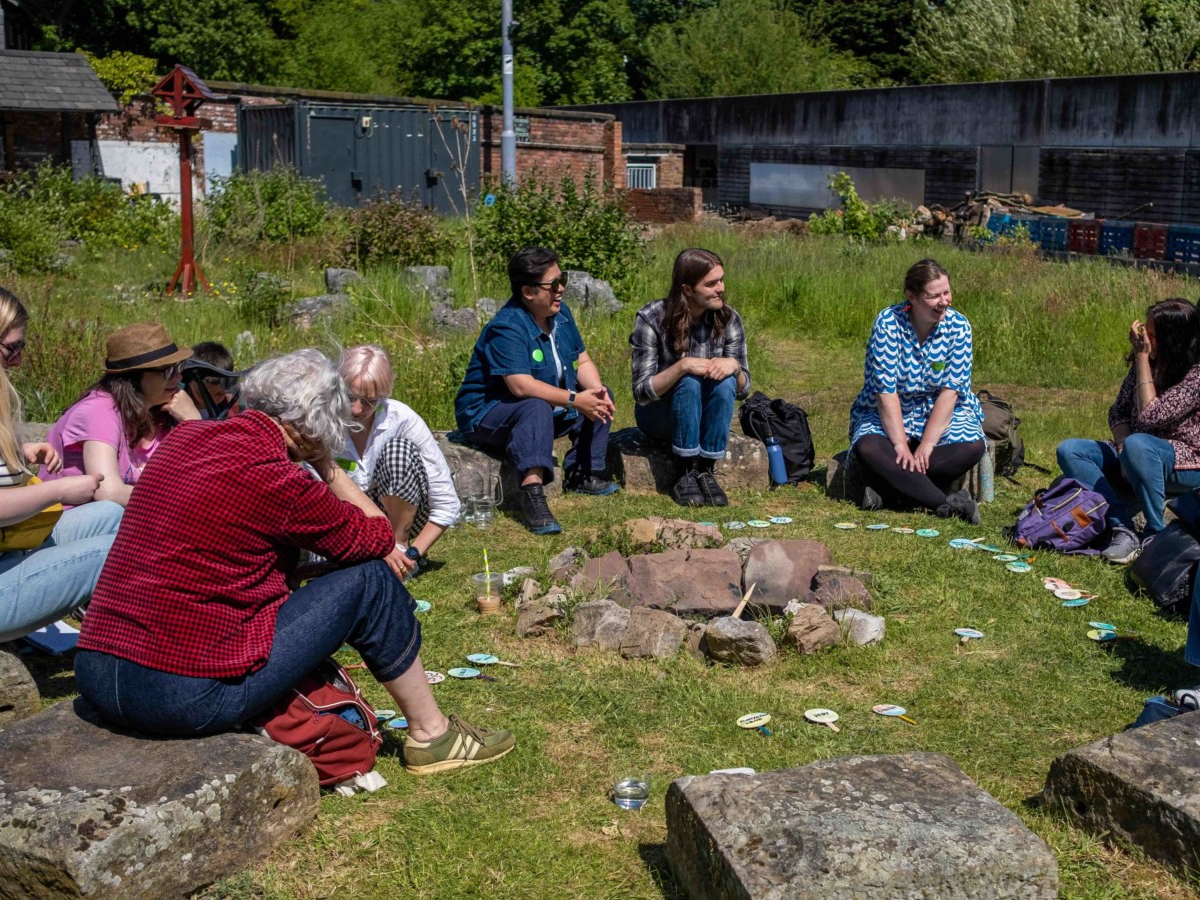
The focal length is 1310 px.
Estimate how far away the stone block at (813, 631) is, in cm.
511.3
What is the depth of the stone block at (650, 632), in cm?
509.4
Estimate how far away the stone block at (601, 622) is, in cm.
517.2
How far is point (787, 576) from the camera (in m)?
5.656
